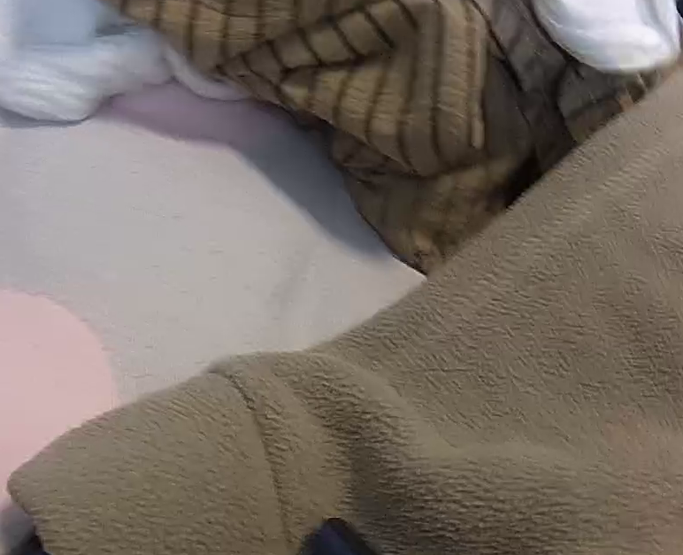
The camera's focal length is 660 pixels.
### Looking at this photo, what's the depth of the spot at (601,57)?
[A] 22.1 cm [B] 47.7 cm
[A] 22.1 cm

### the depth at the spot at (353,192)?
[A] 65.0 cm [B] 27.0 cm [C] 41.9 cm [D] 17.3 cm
[B] 27.0 cm

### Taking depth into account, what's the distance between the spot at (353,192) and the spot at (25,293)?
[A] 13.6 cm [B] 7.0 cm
[A] 13.6 cm

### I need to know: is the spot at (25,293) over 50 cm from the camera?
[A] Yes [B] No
[B] No

